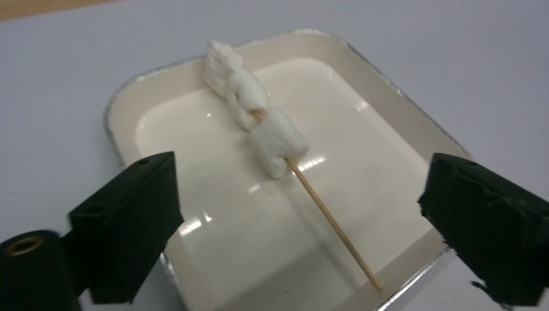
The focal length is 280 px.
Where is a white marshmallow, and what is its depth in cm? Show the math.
Position in the image: (279, 143)
Opposite edges: (258, 155), (295, 127)
Size in pixels = √((295 - 258)² + (155 - 127)²) = 46 px
Real size ≈ 2.2 cm
Distance = focal length × real size / size in pixels = 280 × 2.2 / 46 = 13.4 cm
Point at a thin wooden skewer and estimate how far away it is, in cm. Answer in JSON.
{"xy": [258, 113], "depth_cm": 14.3}
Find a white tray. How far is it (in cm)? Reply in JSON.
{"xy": [257, 253], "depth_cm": 12.4}
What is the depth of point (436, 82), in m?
0.203
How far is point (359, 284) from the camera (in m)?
0.121
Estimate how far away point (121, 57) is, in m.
0.181
